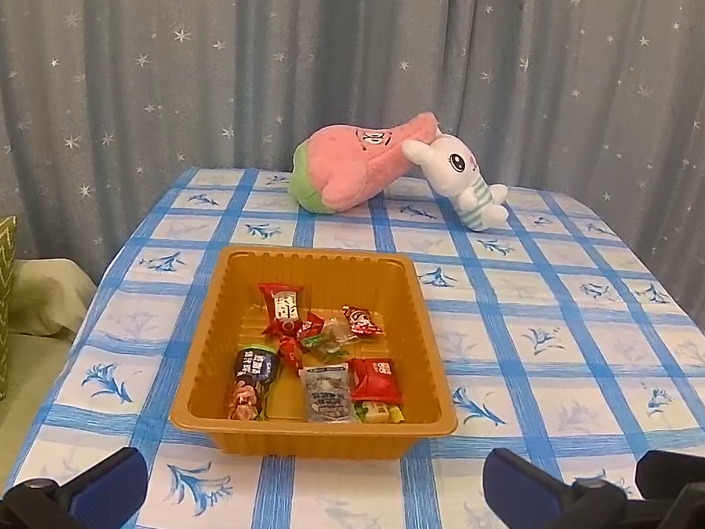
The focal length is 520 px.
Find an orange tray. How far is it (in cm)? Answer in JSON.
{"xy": [377, 281], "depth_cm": 58.4}
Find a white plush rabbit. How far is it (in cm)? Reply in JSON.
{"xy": [446, 163], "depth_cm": 71.6}
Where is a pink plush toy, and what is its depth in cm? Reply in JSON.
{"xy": [343, 163], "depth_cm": 73.6}
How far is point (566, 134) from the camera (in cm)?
95.8
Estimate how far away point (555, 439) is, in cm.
44.6
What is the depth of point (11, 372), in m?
0.953
